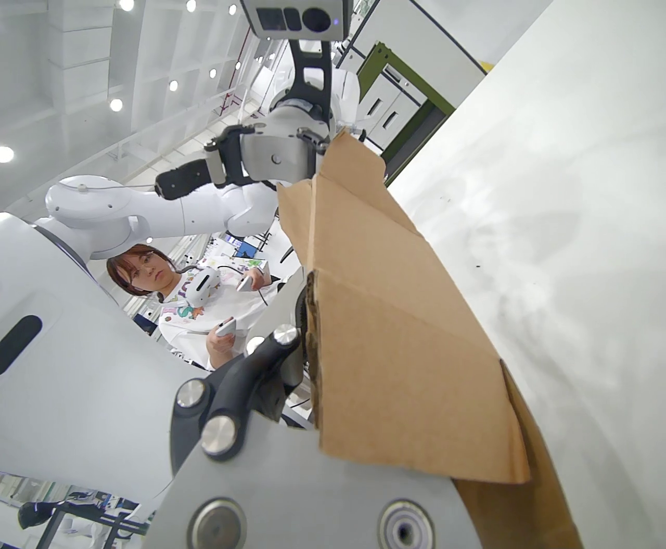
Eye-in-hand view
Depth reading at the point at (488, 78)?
about 38.0 centimeters
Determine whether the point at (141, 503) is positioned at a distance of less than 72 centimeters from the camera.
yep
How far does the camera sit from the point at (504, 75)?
about 34.8 centimeters
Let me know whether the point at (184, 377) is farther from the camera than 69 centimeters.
nope
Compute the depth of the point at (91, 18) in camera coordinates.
about 269.0 centimeters
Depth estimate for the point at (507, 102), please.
about 32.3 centimeters
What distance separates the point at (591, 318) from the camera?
about 16.0 centimeters
